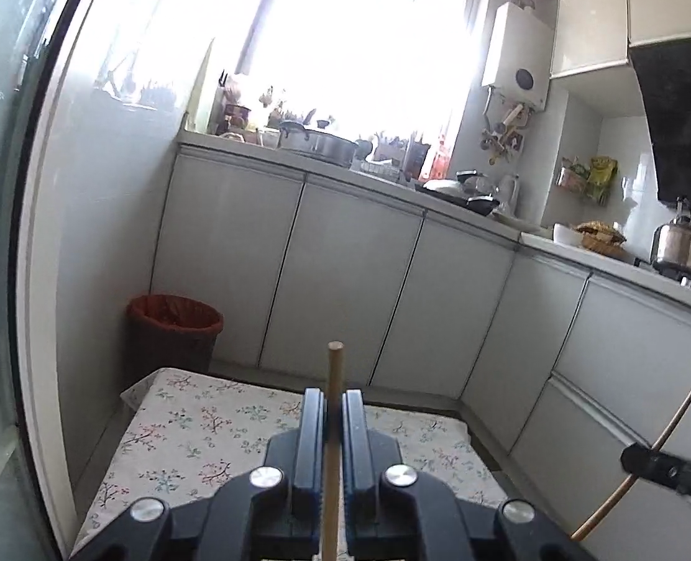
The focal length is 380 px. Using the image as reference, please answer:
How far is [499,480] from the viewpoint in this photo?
1047 mm

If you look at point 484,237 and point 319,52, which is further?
point 319,52

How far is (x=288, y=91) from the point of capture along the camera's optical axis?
160.4cm

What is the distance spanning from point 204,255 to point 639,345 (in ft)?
4.048

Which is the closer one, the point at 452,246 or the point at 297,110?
the point at 452,246

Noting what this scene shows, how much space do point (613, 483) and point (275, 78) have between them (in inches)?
77.19

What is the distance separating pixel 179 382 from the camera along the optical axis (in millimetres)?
589

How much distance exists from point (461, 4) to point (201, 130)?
162.5cm

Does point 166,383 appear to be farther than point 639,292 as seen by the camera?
No

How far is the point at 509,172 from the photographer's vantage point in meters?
1.787

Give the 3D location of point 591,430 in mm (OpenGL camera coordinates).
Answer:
(661, -385, -806)

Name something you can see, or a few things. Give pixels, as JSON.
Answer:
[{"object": "wooden chopstick", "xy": [331, 474]}]

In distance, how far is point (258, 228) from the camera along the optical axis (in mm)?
1111

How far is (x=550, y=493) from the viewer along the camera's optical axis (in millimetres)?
861

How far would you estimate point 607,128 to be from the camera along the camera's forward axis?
4.937ft

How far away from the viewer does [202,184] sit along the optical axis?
1.045 meters

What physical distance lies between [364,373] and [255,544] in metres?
1.280

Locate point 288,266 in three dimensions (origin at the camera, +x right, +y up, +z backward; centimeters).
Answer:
(-17.5, 4.5, -115.8)
